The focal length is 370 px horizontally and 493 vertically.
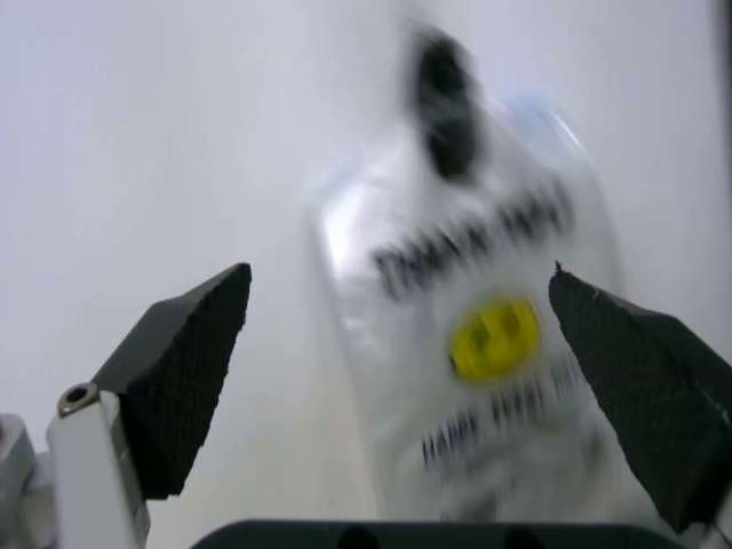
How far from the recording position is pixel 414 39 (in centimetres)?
40.7

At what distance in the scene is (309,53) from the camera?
374 millimetres

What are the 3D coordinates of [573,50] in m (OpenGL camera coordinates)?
(0.268, 0.217, -0.472)

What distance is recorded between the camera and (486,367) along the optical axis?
0.395 m

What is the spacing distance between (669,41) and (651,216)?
0.612ft

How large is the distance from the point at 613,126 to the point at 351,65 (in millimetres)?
366

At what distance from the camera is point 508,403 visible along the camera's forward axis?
39.7 cm

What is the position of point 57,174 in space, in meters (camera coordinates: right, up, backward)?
(-0.265, 0.066, -0.317)

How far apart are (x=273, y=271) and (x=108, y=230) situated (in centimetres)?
14.8

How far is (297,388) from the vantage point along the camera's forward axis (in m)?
0.385

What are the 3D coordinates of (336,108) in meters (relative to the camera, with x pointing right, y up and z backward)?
(-0.028, 0.131, -0.385)

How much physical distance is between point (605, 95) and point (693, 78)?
0.554 feet

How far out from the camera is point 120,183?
33.1 cm

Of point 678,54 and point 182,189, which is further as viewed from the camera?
point 678,54

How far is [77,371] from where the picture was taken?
1.076ft

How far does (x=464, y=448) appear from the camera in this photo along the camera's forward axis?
38.2 cm

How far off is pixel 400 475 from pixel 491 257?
194 millimetres

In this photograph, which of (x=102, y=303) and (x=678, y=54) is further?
(x=678, y=54)

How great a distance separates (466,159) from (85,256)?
376 mm

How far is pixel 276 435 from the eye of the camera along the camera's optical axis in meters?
0.379
